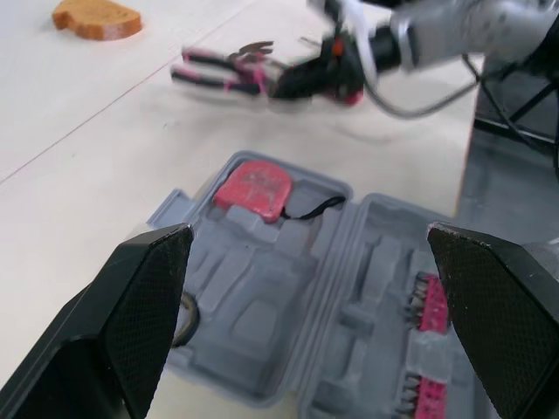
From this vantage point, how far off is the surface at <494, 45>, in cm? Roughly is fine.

30 centimetres

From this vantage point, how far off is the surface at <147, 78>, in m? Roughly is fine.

0.46 metres

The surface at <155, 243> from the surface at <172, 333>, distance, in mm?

25 millimetres

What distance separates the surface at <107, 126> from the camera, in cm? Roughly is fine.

39 centimetres

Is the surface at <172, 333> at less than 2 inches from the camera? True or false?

False

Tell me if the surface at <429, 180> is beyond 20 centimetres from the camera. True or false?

True

